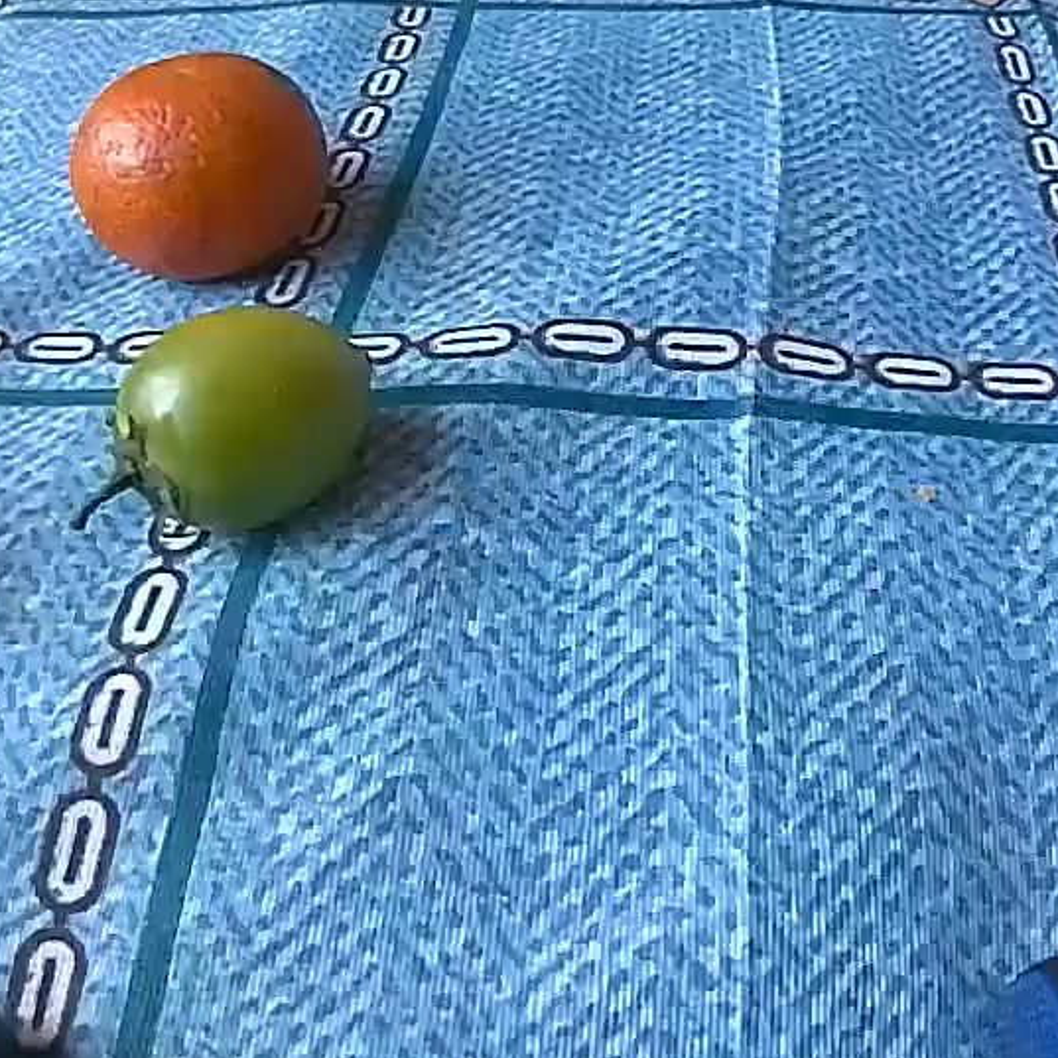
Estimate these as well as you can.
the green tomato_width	3.0 cm.
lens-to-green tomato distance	13.5 cm.
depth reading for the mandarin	16.4 cm.
